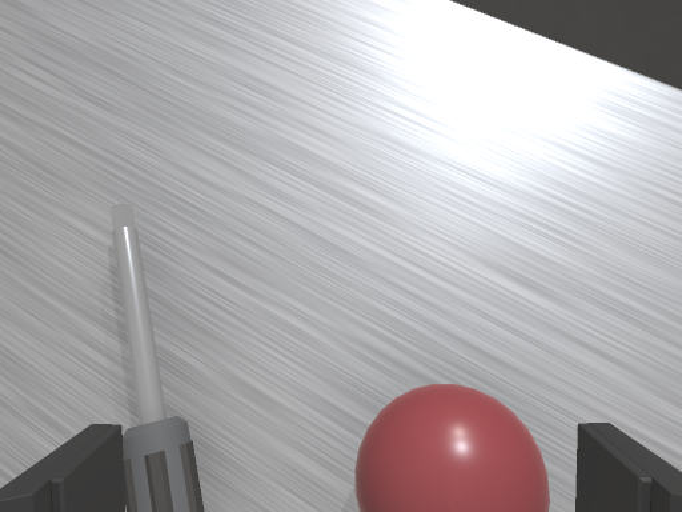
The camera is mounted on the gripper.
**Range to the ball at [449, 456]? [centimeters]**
approx. 12.9 cm

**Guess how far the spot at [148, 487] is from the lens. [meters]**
approx. 0.168 m

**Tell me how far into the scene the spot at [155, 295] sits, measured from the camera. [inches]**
approx. 8.2 in

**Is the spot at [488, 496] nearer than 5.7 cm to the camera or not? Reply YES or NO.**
NO

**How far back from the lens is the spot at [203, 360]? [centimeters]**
approx. 19.9 cm

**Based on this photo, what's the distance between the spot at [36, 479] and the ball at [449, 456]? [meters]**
approx. 0.092 m

